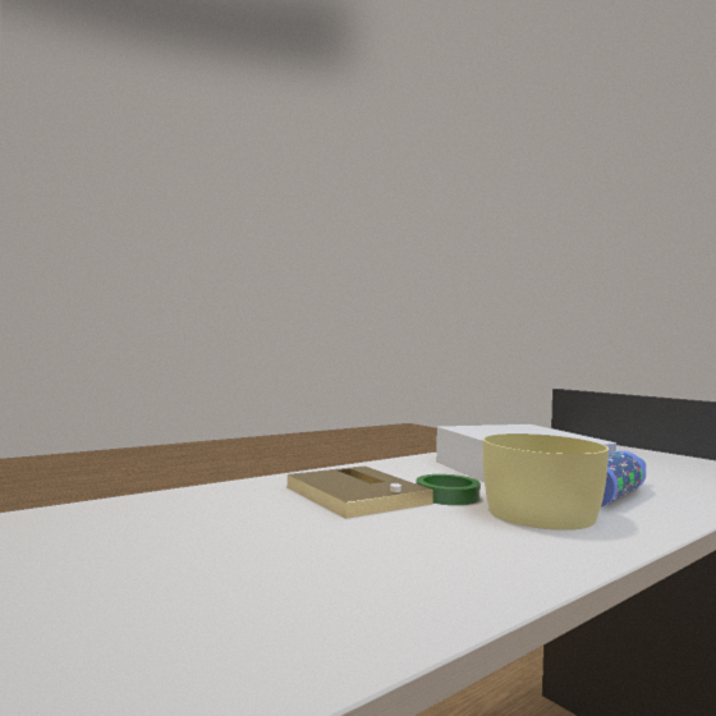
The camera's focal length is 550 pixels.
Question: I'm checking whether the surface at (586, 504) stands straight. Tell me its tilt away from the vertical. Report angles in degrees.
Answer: 10 deg.

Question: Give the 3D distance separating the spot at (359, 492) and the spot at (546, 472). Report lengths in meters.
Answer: 0.254 m.

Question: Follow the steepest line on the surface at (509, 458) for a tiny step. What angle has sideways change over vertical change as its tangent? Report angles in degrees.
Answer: 1 deg.

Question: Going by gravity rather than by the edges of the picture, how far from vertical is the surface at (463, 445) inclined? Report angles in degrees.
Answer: 0 deg.

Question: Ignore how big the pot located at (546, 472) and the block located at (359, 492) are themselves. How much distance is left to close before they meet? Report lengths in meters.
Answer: 0.074 m.

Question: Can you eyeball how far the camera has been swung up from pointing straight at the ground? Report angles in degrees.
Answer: 89 deg.

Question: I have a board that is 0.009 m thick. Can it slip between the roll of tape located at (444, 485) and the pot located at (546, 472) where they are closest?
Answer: Yes.

